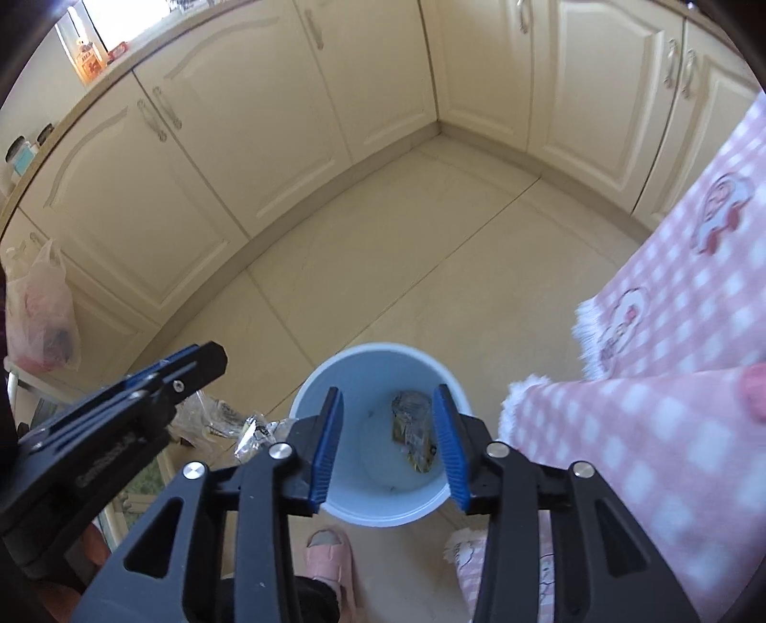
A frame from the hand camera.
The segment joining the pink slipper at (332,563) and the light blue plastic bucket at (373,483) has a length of 0.196 meters.
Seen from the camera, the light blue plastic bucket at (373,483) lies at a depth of 0.500 meters.
